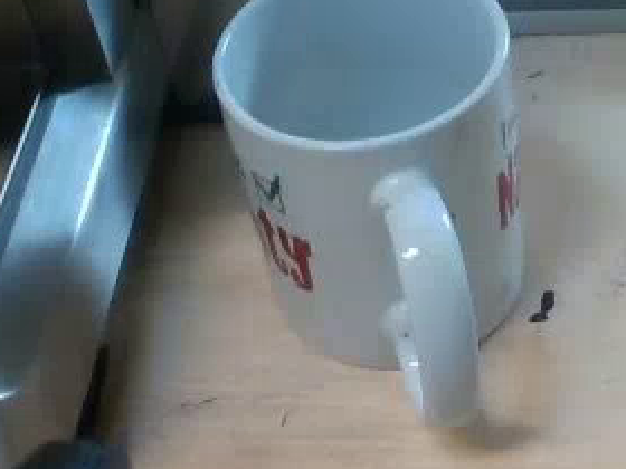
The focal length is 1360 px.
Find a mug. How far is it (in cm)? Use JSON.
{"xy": [345, 226], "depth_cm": 36.2}
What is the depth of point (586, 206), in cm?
45.0
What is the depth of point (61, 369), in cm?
37.5
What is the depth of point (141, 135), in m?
0.450
